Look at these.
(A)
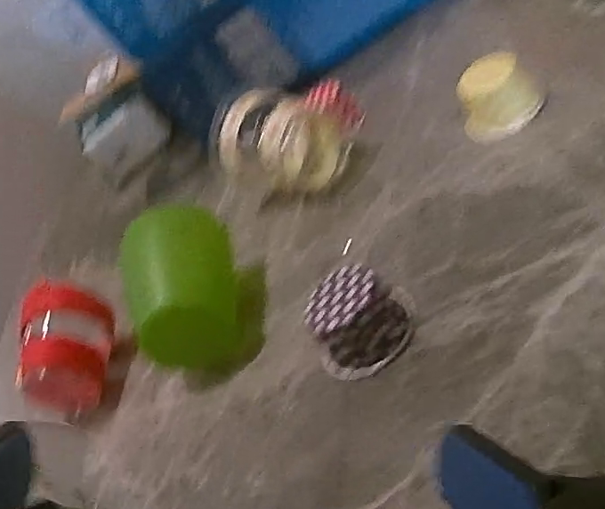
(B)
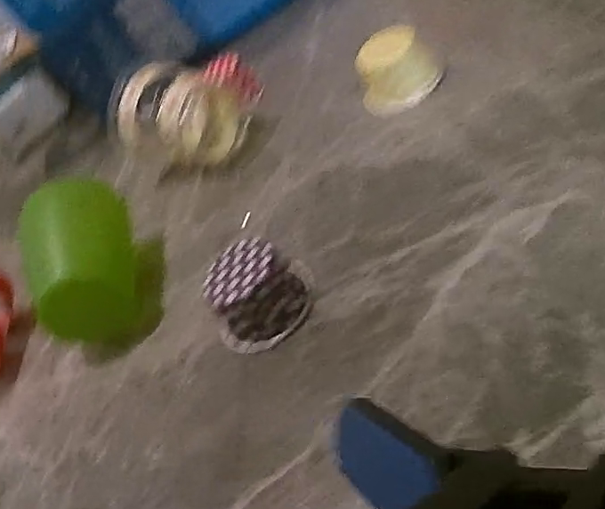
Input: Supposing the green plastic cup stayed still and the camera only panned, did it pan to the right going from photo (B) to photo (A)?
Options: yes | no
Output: no
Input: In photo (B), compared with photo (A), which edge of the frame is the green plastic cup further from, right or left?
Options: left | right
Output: right
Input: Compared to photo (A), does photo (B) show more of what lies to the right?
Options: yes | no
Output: yes
